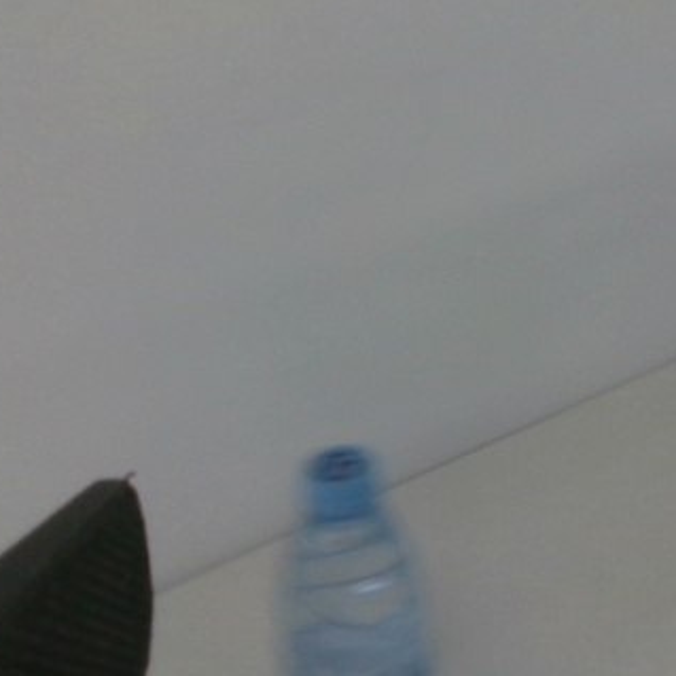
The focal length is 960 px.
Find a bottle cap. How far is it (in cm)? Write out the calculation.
Pixel: (340, 477)
Edges: (340, 448), (340, 520)
Apparent span = 520 - 448 = 72 px
Real span ~ 2.9 cm
Distance from the camera = focal length * real span / apparent span = 960 * 2.9 / 72 = 38.7 cm
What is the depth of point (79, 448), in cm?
50.4
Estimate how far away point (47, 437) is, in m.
0.492
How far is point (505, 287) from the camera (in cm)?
60.5
